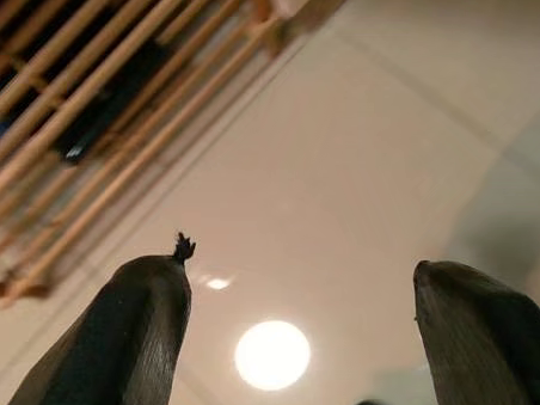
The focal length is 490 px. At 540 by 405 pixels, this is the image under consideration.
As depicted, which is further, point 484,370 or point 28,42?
point 28,42

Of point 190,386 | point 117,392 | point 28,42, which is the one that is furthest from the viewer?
point 190,386

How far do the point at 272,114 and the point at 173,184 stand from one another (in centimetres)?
18.9

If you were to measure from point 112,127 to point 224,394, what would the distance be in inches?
16.69

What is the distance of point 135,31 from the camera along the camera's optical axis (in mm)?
525

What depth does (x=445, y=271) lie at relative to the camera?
9.0 centimetres

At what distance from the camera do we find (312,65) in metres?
0.781

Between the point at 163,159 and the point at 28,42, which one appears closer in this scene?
the point at 28,42

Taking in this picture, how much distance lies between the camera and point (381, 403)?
0.660 m

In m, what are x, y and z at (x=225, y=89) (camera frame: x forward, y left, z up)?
(0.765, 0.070, 0.176)

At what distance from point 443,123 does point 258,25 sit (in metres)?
0.345

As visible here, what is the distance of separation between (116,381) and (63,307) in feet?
2.410

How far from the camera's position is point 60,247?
28.96 inches

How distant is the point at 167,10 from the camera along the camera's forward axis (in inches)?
21.78

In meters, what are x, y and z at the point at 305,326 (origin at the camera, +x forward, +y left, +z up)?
(0.703, -0.051, -0.181)

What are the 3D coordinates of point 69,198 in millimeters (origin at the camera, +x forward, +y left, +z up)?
(744, 308, 5)

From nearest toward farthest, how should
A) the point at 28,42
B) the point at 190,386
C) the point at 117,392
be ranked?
1. the point at 117,392
2. the point at 28,42
3. the point at 190,386

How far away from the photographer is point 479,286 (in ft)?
0.263

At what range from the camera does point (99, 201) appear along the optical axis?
2.440 ft

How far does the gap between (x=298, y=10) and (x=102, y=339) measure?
0.787 meters

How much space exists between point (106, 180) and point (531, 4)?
2.630 feet

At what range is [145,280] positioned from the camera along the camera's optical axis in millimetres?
77

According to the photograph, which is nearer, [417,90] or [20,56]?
[20,56]
